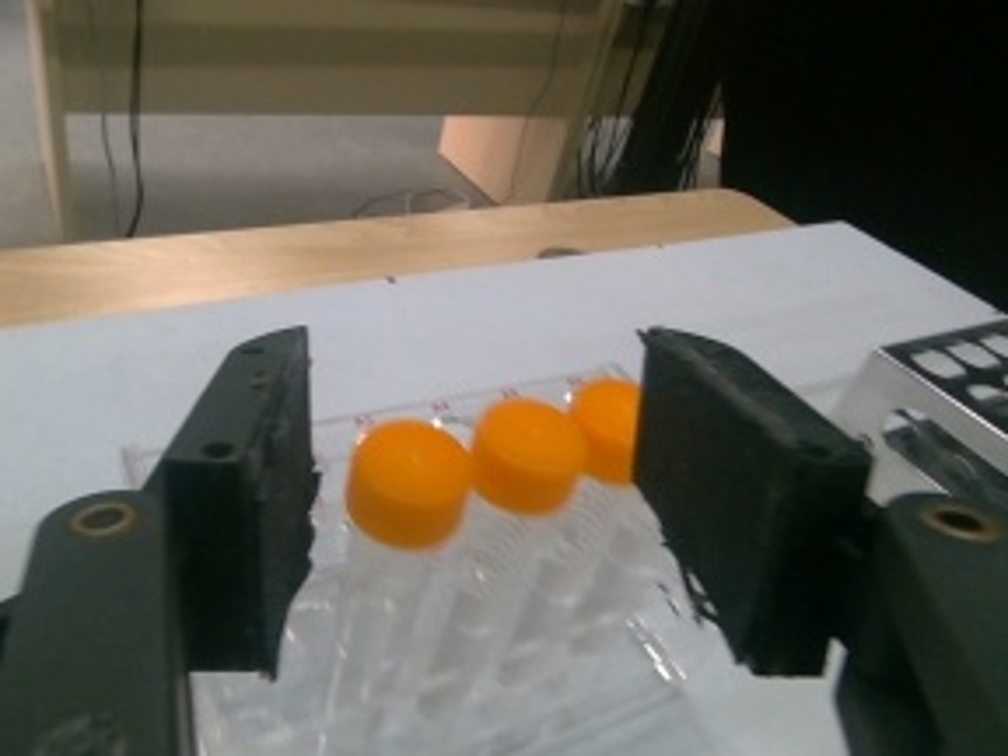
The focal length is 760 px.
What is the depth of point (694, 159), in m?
1.517
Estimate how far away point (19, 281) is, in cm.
38.4
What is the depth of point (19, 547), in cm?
24.1
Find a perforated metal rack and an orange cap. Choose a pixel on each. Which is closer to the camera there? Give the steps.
Perforated metal rack: pixel (995, 407), depth ≈ 26.1 cm
Orange cap: pixel (411, 463), depth ≈ 12.6 cm
Depths: 12.6 < 26.1
Closer to the camera: orange cap
